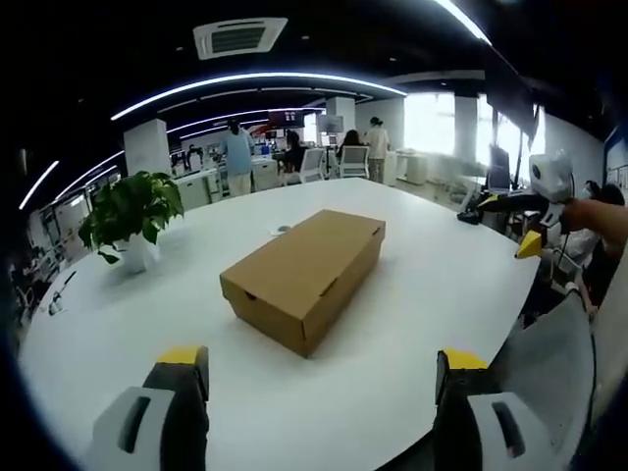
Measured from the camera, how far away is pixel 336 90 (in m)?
4.25

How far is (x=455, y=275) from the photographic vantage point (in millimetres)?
395

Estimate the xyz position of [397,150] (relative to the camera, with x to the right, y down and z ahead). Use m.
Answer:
(1.741, -2.458, 4.188)

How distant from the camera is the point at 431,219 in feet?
2.20

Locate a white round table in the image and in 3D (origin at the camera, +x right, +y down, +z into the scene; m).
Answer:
[422, 314], at (0.168, 0.100, 0.313)

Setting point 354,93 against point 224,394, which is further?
point 354,93

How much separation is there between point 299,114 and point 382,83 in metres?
2.77

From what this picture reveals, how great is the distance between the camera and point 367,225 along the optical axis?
40.4 centimetres

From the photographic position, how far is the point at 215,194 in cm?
293.6

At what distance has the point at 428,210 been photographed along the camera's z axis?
2.479ft

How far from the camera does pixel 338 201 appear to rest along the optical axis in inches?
33.10

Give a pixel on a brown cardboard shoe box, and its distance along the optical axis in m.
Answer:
[304, 275], 0.274 m

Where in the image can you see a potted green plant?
(132, 211)

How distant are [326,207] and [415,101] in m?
5.45

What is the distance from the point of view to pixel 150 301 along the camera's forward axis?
347mm

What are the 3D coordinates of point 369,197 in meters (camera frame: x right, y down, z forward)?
(0.205, -0.258, 0.886)

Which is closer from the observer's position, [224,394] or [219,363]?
[224,394]

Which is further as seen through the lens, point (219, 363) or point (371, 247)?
point (371, 247)

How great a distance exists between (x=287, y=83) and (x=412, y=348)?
5442 millimetres

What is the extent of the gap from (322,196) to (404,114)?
17.248 ft
